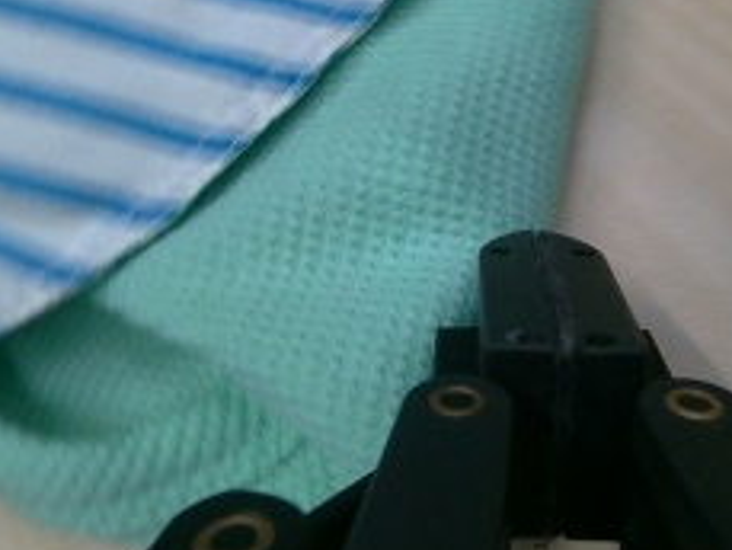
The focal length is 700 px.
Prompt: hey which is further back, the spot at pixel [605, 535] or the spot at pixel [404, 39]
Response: Farther: the spot at pixel [404, 39]

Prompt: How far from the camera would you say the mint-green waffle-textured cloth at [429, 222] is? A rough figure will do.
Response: Somewhere near 9 centimetres.

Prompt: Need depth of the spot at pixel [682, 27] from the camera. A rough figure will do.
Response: 13 centimetres.

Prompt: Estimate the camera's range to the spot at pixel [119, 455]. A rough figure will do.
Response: 10 centimetres, roughly.

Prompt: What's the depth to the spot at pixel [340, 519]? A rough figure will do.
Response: I'd estimate 6 centimetres.

